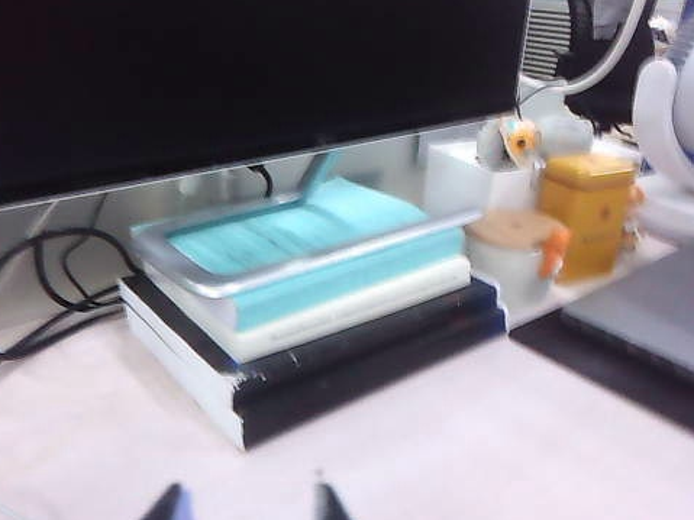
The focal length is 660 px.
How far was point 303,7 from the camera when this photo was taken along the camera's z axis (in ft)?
1.61

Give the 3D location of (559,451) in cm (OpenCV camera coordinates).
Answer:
(15.4, 13.9, 49.3)

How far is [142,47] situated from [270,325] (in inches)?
8.50

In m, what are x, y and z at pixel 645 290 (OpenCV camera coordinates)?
(0.303, 0.031, 0.690)

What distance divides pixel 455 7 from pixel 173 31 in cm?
28.3

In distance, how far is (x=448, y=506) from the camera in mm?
436

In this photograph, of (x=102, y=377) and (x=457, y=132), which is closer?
(x=102, y=377)

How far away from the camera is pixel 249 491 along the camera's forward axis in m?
0.44

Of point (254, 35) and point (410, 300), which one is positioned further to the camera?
point (410, 300)

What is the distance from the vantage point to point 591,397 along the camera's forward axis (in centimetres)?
55.4

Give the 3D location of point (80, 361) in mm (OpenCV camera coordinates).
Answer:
(-230, 88, 561)

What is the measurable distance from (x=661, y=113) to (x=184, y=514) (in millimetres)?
719

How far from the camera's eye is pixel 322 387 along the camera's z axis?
0.50 meters

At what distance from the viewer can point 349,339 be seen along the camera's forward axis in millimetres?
529

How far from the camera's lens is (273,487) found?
0.44 metres

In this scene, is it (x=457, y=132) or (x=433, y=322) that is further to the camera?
(x=457, y=132)

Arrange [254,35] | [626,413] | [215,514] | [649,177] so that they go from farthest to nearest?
[649,177] > [626,413] > [254,35] > [215,514]

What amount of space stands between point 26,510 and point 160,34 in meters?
0.32

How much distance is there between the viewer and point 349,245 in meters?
0.56

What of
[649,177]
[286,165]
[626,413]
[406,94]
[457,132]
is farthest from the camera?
[649,177]

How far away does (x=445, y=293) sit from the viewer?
609 millimetres

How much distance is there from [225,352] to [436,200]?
40.1 centimetres

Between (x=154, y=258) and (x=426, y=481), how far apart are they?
0.27 meters
